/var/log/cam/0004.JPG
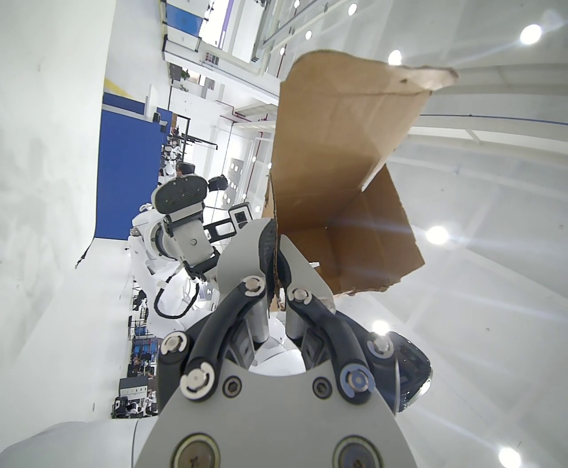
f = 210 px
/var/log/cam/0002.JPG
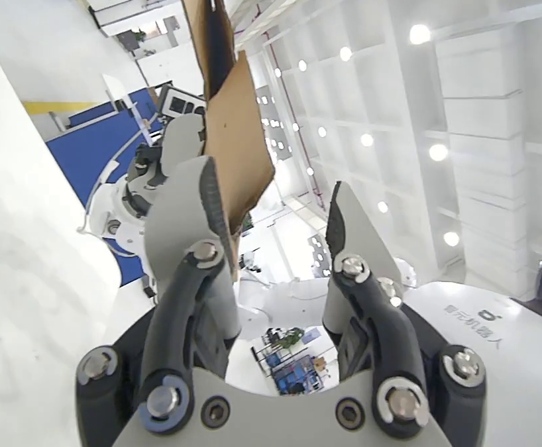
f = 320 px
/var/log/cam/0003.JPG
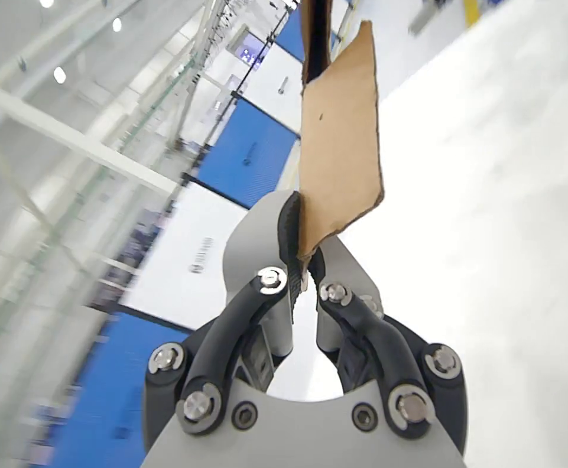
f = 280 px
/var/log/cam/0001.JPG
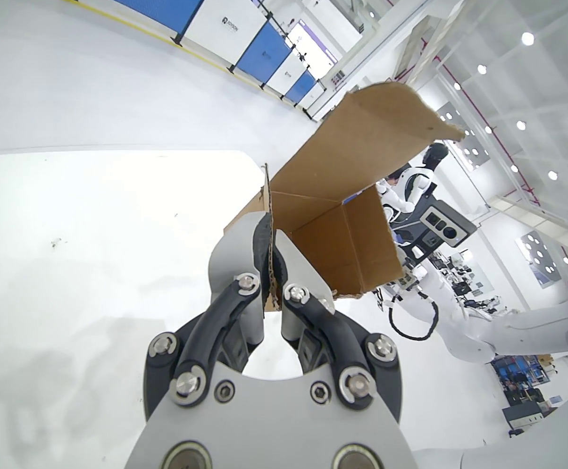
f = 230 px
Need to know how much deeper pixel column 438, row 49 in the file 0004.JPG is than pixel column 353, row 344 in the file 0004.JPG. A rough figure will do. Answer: by 3.4 m
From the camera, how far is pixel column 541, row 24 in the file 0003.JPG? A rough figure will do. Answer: 0.4 m or so.
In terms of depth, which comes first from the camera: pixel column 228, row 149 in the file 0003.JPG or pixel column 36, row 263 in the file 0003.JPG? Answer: Pixel column 228, row 149 in the file 0003.JPG is closer to the camera.
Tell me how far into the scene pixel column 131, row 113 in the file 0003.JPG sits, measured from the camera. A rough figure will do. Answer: The depth is 5.1 m.
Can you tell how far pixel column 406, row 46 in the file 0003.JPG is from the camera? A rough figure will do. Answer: 2.5 m.
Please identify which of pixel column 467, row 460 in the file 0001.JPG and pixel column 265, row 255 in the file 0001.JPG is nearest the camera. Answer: Pixel column 265, row 255 in the file 0001.JPG, I think.
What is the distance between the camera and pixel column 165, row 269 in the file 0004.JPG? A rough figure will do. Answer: Approximately 0.4 m.
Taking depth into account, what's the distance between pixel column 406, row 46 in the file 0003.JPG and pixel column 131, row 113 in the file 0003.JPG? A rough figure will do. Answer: That's roughly 4.7 m.
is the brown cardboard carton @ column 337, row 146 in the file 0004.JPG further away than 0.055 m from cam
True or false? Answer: True
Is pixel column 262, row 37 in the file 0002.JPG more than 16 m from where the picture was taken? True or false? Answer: False
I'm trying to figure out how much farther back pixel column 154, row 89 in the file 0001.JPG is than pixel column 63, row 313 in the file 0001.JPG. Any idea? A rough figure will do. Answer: Pixel column 154, row 89 in the file 0001.JPG sits 1.6 m further back.
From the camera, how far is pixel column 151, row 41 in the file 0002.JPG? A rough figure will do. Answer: It's 6.5 m away.
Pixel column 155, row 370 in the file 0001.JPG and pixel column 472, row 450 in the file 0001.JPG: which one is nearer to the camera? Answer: Pixel column 155, row 370 in the file 0001.JPG is the nearer one.
